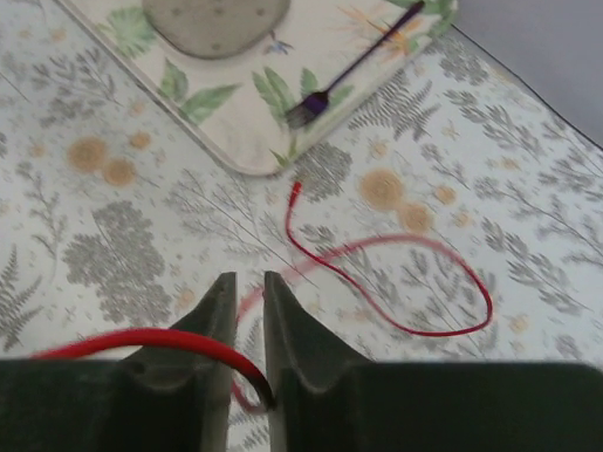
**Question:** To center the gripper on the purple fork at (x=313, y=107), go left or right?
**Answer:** Right.

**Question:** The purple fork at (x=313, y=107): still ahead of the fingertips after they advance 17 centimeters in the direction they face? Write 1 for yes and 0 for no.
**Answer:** 1

